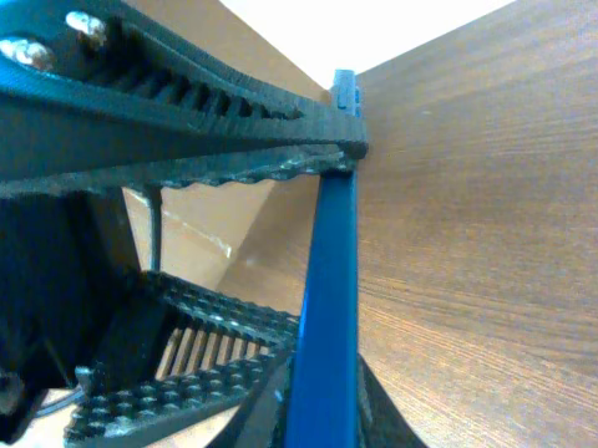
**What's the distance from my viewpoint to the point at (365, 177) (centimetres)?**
about 56.5 cm

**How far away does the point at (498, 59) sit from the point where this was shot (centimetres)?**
about 46.1 cm

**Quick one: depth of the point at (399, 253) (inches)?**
about 16.6 in

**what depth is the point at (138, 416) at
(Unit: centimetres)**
about 11.7 cm

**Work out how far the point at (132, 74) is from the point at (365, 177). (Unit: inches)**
about 19.3 in

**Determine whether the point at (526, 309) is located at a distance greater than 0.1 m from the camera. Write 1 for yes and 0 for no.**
1

